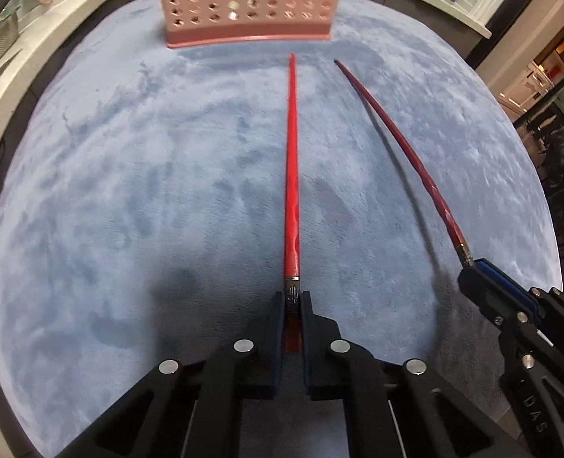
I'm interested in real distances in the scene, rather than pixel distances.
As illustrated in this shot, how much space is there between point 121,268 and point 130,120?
11.4cm

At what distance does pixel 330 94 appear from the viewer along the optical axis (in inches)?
7.01

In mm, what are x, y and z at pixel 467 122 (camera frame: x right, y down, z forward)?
(206, -122, 198)

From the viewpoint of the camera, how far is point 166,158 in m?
0.14

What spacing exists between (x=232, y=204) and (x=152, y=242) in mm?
53

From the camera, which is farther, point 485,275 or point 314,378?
point 485,275

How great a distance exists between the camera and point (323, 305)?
129 millimetres

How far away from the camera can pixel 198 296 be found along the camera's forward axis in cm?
12.3

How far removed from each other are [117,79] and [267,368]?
267 millimetres

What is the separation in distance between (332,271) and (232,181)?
80 mm

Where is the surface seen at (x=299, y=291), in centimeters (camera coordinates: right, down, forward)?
(0.9, 3.4, 12.9)

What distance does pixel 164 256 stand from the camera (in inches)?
5.00

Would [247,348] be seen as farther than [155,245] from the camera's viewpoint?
No

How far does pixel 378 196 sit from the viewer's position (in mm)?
154

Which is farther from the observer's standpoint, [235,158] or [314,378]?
[235,158]

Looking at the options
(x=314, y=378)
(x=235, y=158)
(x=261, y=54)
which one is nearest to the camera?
(x=314, y=378)

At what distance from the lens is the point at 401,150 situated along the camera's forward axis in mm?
169

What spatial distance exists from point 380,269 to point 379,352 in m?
0.05

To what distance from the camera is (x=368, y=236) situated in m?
0.14

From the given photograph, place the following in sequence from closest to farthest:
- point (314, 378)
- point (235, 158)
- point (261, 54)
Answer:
point (314, 378) → point (235, 158) → point (261, 54)

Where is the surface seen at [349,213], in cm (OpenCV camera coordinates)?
(4.2, -1.0, 14.8)

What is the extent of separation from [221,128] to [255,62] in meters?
0.09

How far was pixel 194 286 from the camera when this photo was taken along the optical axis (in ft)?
0.41
